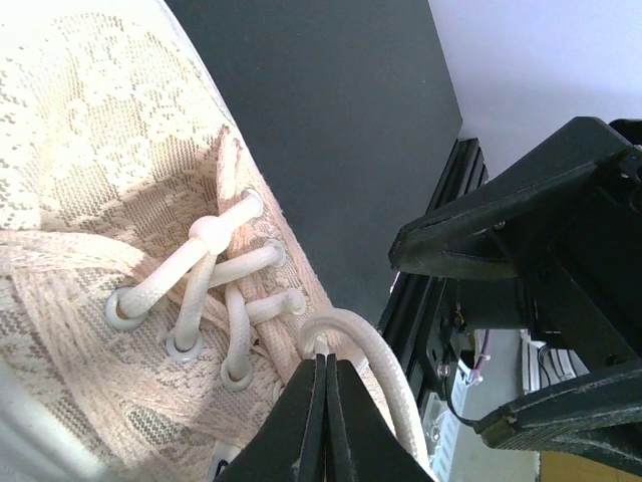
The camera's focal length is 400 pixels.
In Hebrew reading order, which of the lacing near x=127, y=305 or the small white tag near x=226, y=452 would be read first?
the small white tag
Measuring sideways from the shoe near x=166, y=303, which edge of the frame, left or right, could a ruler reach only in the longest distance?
right
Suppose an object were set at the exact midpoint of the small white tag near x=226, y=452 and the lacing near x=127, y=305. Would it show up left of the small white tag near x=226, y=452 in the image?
yes
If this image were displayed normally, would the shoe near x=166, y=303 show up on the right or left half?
left
